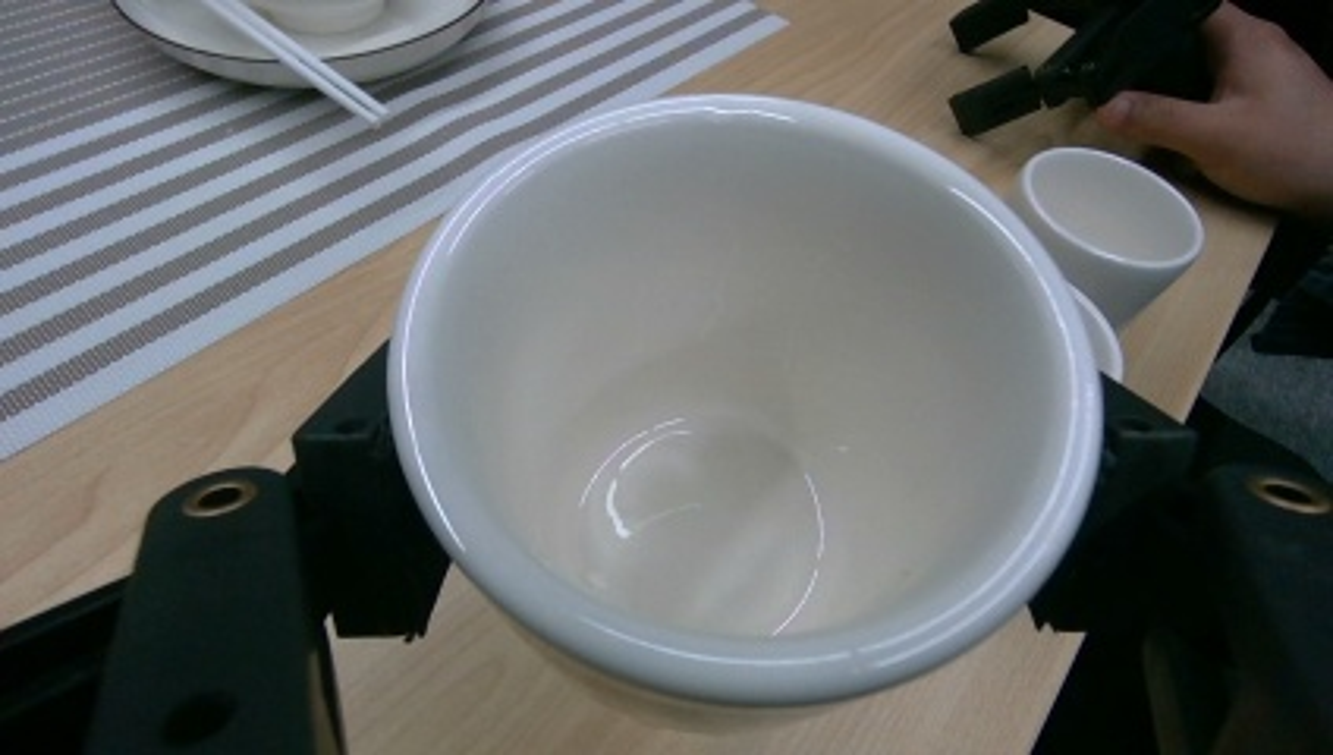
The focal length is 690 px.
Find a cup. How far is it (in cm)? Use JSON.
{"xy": [740, 391], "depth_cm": 13.0}
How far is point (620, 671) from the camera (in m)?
0.060
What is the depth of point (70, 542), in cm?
19.9
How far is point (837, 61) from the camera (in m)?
0.405
